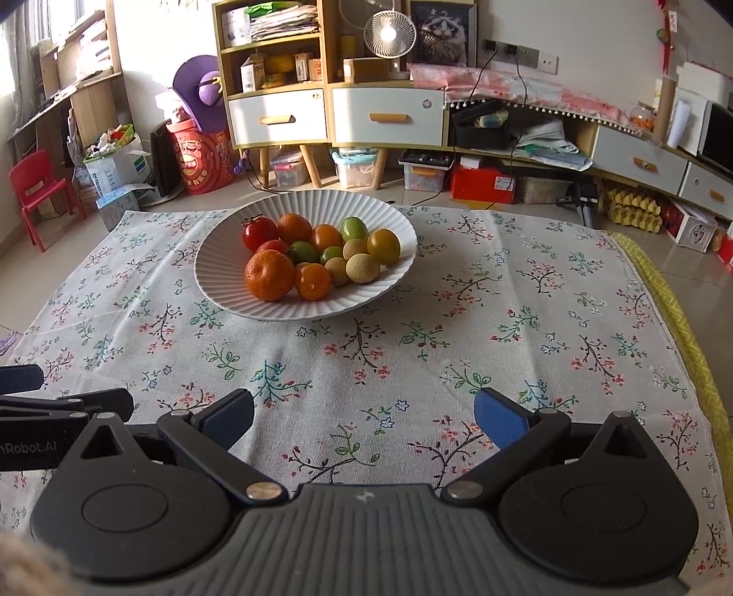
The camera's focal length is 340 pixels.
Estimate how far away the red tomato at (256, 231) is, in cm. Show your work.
Real size: about 3.5 cm
Opposite edges: (242, 240), (274, 222)
Size in the image = sqrt((274 - 242)^2 + (240 - 222)^2) = 37 px
Distance = focal length * real size / size in the image = 340 * 3.5 / 37 = 32.2 cm
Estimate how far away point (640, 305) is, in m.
0.272
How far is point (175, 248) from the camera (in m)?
0.375
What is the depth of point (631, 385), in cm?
20.9
